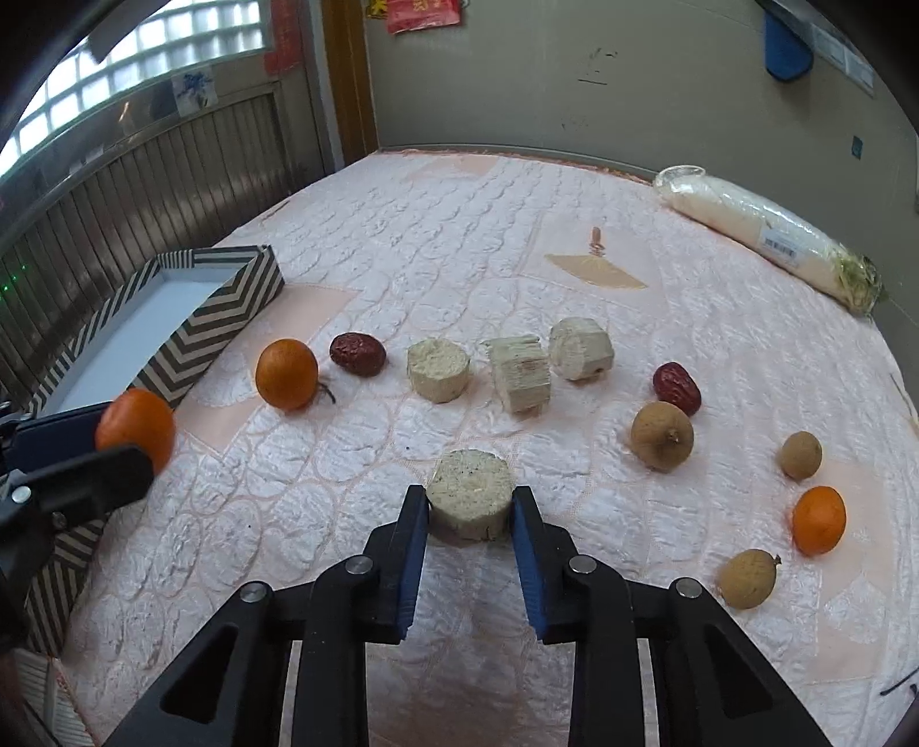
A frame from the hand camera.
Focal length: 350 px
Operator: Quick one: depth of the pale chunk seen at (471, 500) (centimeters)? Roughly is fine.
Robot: About 11 centimeters
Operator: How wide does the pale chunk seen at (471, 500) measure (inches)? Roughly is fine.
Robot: About 1 inch
